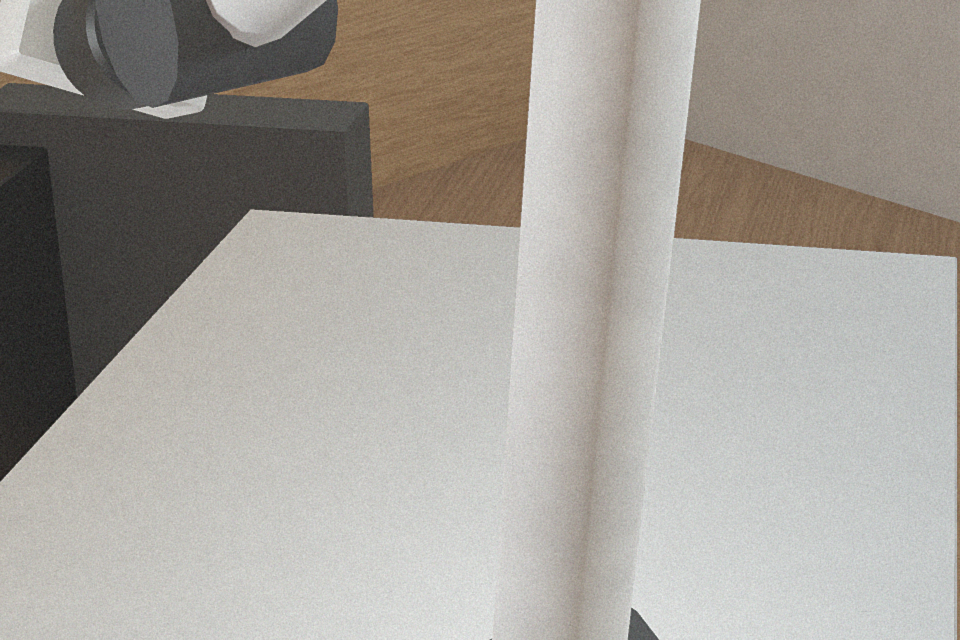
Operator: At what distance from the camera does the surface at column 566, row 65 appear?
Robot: approximately 0.61 m
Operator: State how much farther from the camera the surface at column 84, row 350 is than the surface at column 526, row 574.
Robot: approximately 2.33 m
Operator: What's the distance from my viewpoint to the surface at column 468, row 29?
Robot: approximately 4.33 m
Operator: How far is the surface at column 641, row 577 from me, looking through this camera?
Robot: approximately 1.22 m
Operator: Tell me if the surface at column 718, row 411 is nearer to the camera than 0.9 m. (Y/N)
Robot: N
